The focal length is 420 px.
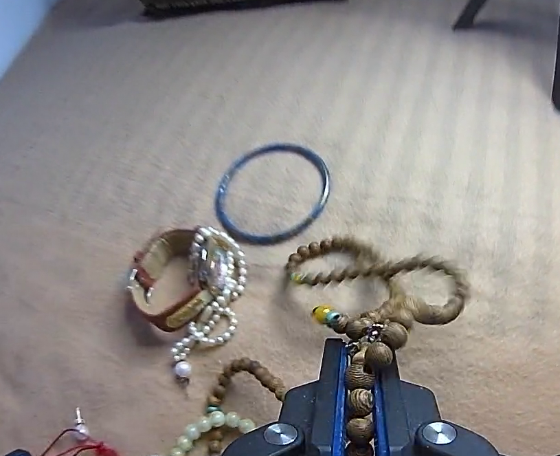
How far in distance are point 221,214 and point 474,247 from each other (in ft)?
0.484

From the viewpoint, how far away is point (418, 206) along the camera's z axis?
0.746 ft

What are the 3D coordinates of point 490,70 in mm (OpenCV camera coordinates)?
(154, -122, 275)

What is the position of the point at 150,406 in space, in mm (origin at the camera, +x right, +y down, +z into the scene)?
(-72, 93, 204)

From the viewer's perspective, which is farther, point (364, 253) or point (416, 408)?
point (364, 253)

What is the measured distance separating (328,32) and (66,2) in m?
0.454

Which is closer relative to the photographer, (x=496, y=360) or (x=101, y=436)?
(x=496, y=360)

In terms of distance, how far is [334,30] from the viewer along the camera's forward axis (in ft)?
1.102

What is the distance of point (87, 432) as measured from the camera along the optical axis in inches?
8.02

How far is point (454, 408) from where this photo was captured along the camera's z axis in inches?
6.61

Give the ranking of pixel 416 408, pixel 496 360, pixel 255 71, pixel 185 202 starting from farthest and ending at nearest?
pixel 255 71, pixel 185 202, pixel 496 360, pixel 416 408

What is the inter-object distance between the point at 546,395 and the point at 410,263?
9.6cm

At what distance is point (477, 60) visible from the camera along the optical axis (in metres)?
0.284

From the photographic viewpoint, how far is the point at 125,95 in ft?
1.160

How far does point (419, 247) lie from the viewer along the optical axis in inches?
8.43

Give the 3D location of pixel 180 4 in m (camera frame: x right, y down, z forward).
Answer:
(-0.115, -0.235, 0.398)

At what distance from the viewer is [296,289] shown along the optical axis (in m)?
0.220

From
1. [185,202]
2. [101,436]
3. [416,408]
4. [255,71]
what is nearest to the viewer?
[416,408]

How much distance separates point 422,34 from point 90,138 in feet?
0.960

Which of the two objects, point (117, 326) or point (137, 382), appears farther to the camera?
point (117, 326)

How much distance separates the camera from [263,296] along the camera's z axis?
8.75 inches

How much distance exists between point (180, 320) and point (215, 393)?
0.135 ft
